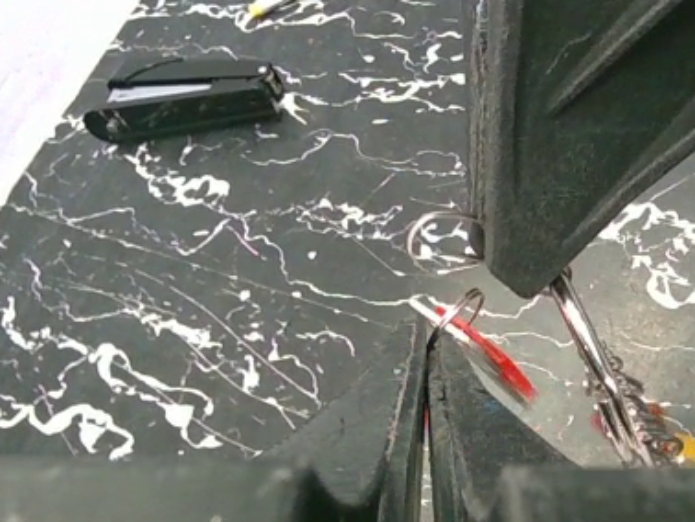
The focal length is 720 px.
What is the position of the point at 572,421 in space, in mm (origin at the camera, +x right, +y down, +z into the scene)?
(110, 78, 342)

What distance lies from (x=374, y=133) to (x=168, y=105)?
0.160 m

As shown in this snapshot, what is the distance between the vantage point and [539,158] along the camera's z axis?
127mm

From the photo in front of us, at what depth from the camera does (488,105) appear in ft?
0.424

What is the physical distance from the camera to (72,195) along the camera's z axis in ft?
1.855

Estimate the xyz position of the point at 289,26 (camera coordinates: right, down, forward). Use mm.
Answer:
(-43, -180, 558)

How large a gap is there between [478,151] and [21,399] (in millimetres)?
435

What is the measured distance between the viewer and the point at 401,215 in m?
0.436

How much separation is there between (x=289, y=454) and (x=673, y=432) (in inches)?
11.43

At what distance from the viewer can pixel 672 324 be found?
0.343m

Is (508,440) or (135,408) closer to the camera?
(508,440)

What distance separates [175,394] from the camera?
444 mm

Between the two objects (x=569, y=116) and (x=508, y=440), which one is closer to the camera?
(x=508, y=440)

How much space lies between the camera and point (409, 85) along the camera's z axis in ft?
1.582

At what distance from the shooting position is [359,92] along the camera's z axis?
0.498m

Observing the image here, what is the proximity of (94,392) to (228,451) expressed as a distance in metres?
0.110
